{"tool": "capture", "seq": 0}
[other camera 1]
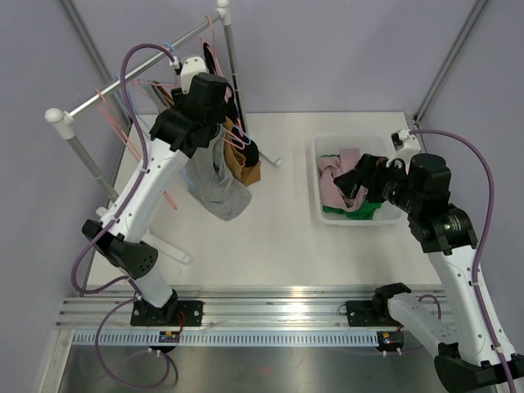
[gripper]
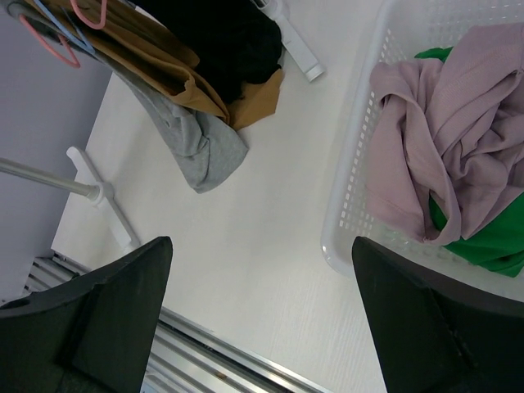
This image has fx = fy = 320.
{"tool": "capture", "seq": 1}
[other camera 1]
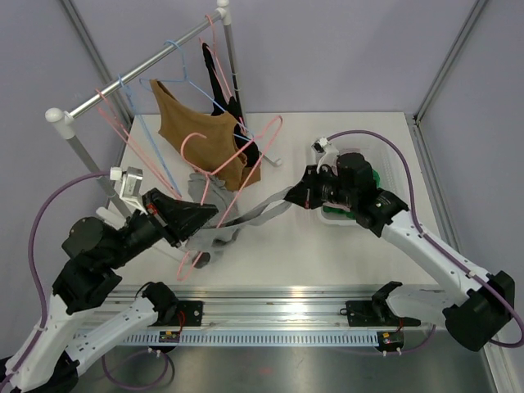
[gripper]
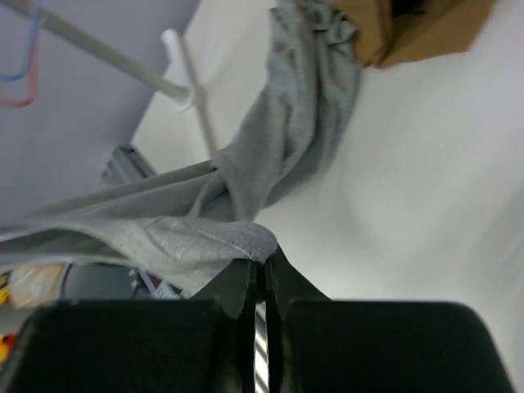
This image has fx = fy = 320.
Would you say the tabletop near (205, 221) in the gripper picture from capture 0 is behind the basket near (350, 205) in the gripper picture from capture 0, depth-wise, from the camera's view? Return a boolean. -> True
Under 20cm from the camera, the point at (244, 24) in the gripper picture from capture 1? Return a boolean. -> False
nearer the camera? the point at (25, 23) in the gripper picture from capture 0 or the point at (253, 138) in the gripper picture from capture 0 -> The point at (25, 23) in the gripper picture from capture 0.
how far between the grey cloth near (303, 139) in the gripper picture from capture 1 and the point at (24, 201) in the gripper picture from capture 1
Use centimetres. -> 66.5cm.
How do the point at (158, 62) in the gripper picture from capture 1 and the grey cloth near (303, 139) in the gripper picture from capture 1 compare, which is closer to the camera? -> The grey cloth near (303, 139) in the gripper picture from capture 1.
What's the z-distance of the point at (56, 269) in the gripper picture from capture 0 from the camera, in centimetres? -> 75.2cm.
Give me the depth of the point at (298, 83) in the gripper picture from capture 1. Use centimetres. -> 39.5cm.
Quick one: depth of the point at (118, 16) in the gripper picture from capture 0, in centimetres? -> 38.4cm.
